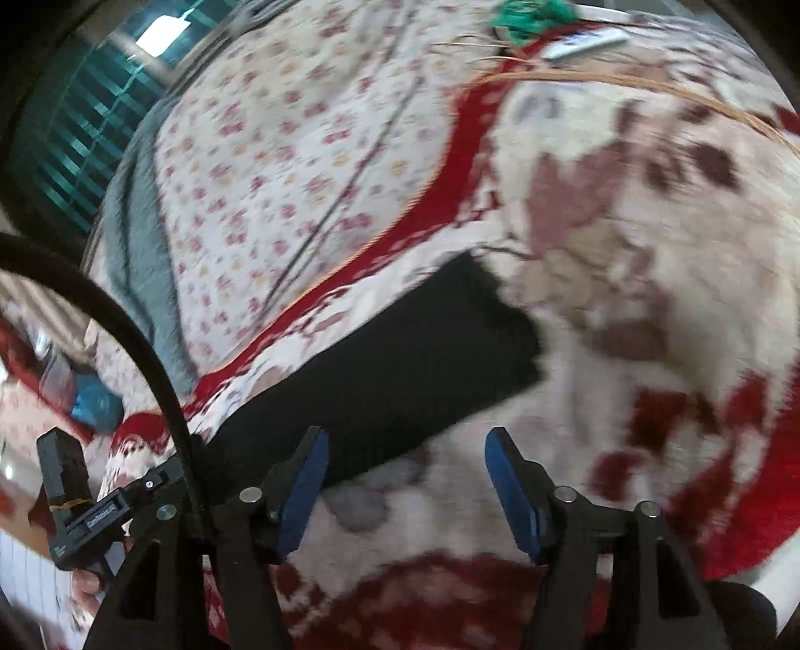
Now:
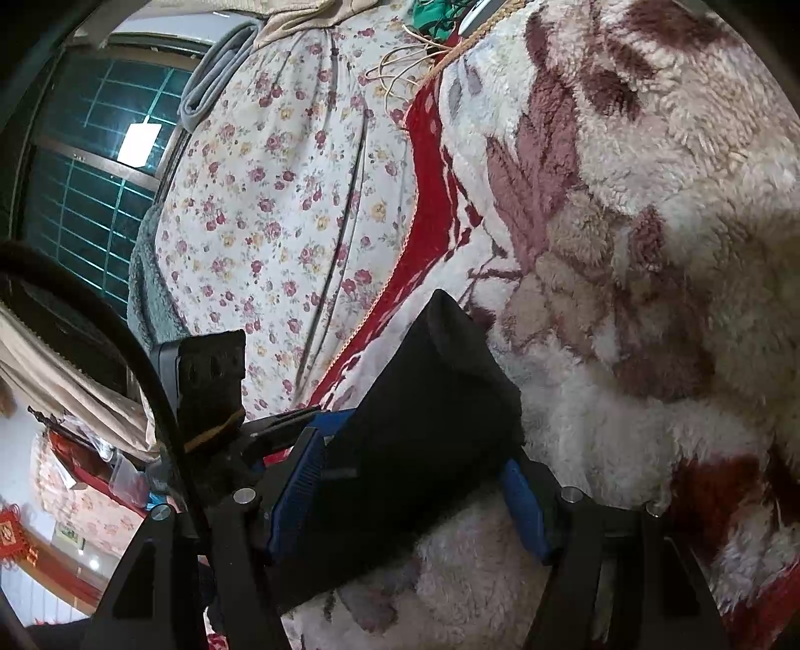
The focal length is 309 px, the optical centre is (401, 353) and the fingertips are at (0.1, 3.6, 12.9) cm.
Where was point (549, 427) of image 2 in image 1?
[543, 365]
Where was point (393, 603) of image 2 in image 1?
[385, 501]
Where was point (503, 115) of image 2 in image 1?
[569, 145]
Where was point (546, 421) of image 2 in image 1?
[541, 361]
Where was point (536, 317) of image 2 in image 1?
[541, 290]
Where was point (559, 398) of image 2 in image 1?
[553, 349]
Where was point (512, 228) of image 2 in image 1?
[535, 222]
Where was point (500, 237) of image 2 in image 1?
[516, 225]
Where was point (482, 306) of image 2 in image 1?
[493, 272]
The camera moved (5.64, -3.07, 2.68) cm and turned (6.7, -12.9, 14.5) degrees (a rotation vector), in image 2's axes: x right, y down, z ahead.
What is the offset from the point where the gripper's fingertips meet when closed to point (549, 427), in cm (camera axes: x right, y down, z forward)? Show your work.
Same point in image 1: (543, 365)
Lens distortion: significant, but it mostly cancels in the depth
With the camera's turn undone = (543, 365) rotated by (-6.7, 12.9, -14.5) degrees = (642, 354)
Parallax in x = 642 - 549 = 93 px
Pixels from centre = 642 - 401 = 241 px
Depth = (focal length * move right - pixels from centre * move ahead) / parallax = (309 * 5.64 - 241 * 2.68) / 93 = (1742.76 - 645.88) / 93 = 1096.88 / 93 = 11.8 cm
Right of the camera: about 6.3 cm
Down from the camera: about 3.1 cm
Offset = (right, down, depth) - fingertips = (6.3, 3.1, 11.8) - (0.1, 3.6, 12.9) = (6.2, -0.5, -1.1) cm
Would the fingertips close on that exact spot? no
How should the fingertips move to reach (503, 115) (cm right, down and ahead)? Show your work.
Same point in image 1: (569, 145)
Lens distortion: too large to triangulate
Depth: about 11.8 cm
Right of the camera: about 5.2 cm
Down from the camera: about -12.4 cm
Offset = (right, down, depth) - fingertips = (5.2, -12.4, 11.8) - (0.1, 3.6, 12.9) = (5.1, -16.0, -1.1) cm
Would the fingertips close on that exact spot? no
